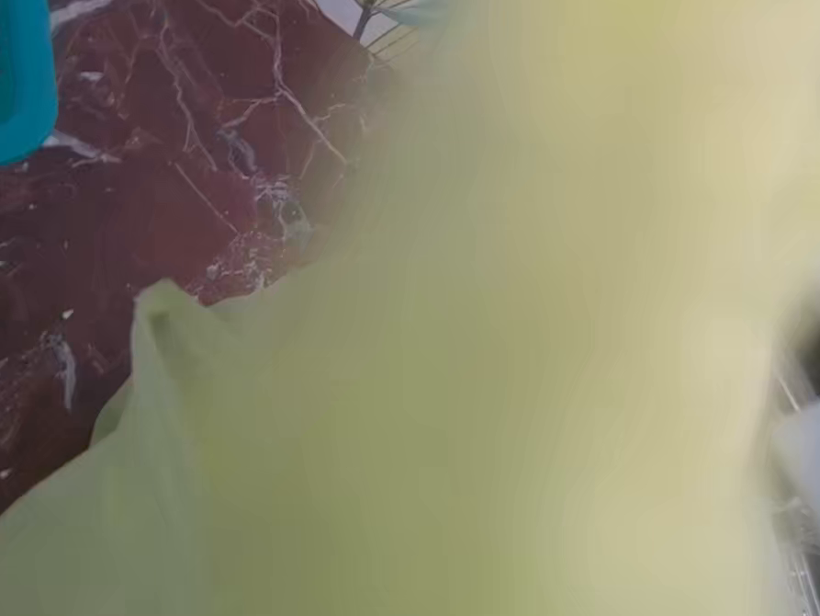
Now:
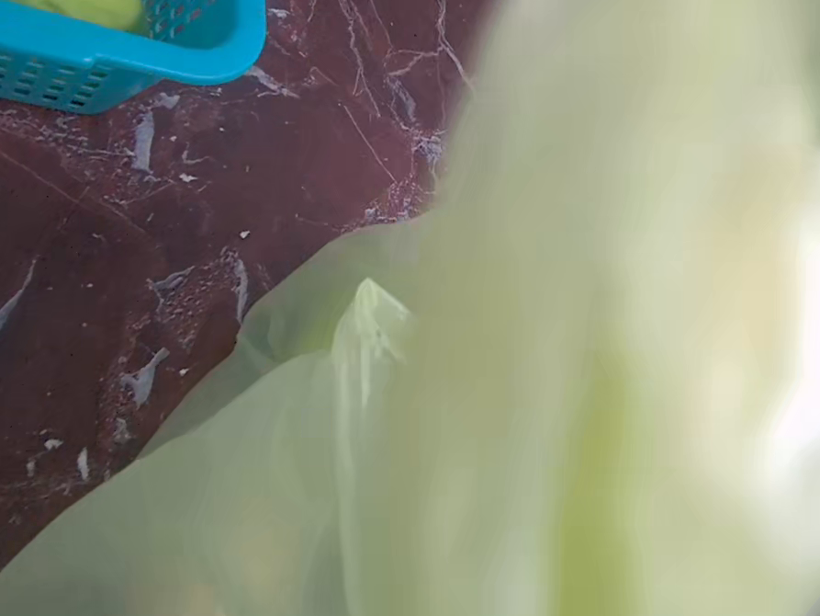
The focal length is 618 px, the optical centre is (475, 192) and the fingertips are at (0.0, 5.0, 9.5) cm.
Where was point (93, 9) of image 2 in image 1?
out of view
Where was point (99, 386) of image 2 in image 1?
out of view
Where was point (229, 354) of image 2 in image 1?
[63, 447]
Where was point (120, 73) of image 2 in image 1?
out of view
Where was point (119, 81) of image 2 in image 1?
out of view
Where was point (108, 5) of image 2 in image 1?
out of view
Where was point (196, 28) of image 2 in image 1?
out of view
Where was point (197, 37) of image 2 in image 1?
out of view
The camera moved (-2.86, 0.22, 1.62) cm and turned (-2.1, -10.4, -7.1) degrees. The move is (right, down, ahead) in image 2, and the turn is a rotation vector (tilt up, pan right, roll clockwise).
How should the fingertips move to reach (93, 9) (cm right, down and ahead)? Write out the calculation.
Same point in image 1: out of view, so can't triangulate
Estimated depth ≈ 26.4 cm
Right of the camera ≈ -16.4 cm
Down from the camera ≈ -7.3 cm
Offset = (right, down, depth) - fingertips = (-16.4, -7.3, 26.4) - (0.0, 5.0, 9.5) = (-16.4, -12.3, 16.9) cm
Is that point where the fingertips would close? no
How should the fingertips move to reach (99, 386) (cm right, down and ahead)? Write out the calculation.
Same point in image 1: out of view, so can't triangulate
Estimated depth ≈ 26.8 cm
Right of the camera ≈ -16.3 cm
Down from the camera ≈ 7.9 cm
Offset = (right, down, depth) - fingertips = (-16.3, 7.9, 26.8) - (0.0, 5.0, 9.5) = (-16.3, 2.9, 17.3) cm
Is that point where the fingertips would close? no
